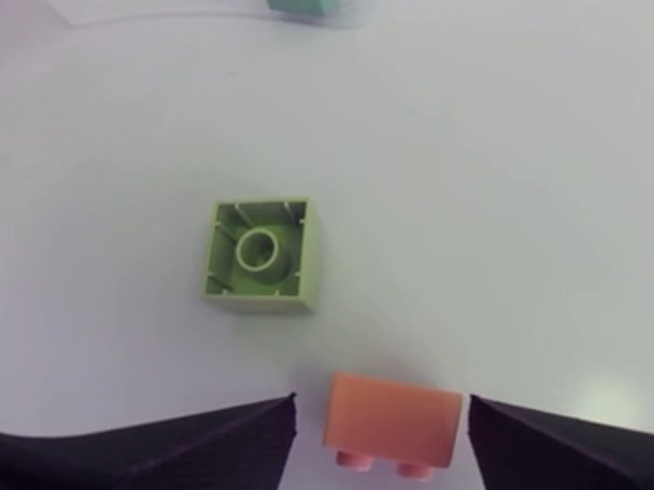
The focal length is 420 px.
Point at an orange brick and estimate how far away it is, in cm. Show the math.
Position in the image: (394, 426)
Endpoints: (326, 417), (457, 437)
Apparent size = √((457 − 326)² + (437 − 417)²) = 133 px
Actual size ≈ 3.4 cm
Distance = focal length × actual size / apparent size = 420 × 3.4 / 133 = 10.7 cm
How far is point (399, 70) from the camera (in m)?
0.158
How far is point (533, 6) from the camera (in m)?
0.169
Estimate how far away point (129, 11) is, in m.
0.180
